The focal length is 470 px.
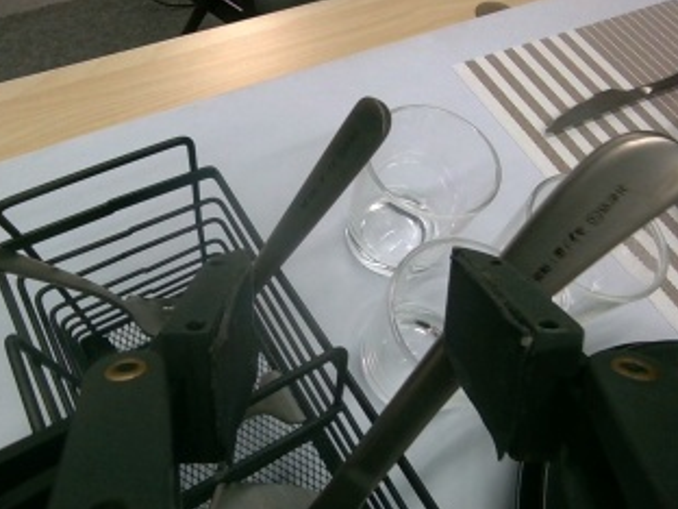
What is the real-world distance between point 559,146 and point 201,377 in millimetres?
389

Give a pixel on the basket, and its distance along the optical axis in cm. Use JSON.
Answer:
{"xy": [118, 201], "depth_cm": 15.9}

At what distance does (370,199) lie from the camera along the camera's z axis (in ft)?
0.841

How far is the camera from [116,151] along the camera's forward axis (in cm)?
31.6

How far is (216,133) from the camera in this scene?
0.338 metres

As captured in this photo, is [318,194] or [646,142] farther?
[318,194]

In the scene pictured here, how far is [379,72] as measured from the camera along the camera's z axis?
39.6 cm

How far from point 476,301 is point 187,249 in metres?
0.240

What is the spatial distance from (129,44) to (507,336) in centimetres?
144.8

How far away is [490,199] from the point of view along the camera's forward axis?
241 mm

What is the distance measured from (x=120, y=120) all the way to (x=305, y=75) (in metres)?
0.150

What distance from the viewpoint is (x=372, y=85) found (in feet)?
1.271

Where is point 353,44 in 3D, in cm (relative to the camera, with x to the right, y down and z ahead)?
(1.2, -19.4, 43.7)

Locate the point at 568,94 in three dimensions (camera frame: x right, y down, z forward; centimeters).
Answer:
(19.7, -13.8, 42.0)

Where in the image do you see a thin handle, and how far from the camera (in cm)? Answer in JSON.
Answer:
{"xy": [324, 177], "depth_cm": 13.1}

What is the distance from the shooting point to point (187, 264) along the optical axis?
0.281 meters

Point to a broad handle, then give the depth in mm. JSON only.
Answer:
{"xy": [605, 196], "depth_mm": 95}

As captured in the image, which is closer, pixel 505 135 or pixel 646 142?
pixel 646 142

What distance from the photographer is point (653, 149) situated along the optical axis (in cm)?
9.1
